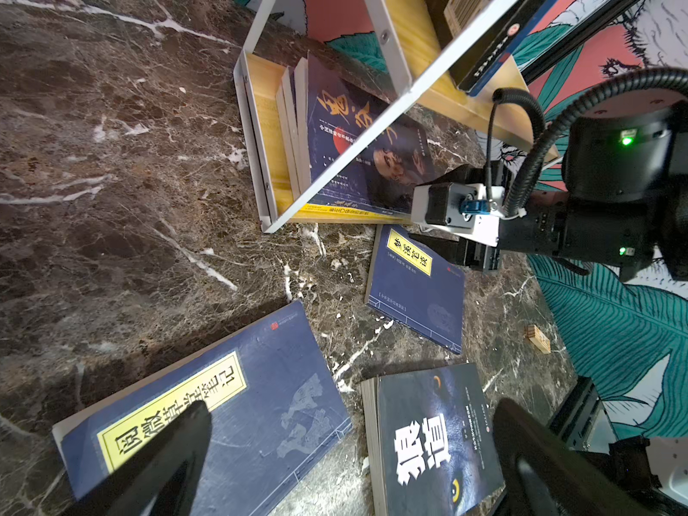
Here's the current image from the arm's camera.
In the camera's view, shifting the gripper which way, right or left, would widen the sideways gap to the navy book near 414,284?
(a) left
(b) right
(a) left
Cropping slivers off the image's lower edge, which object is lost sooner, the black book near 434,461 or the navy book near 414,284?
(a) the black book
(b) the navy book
(a) the black book
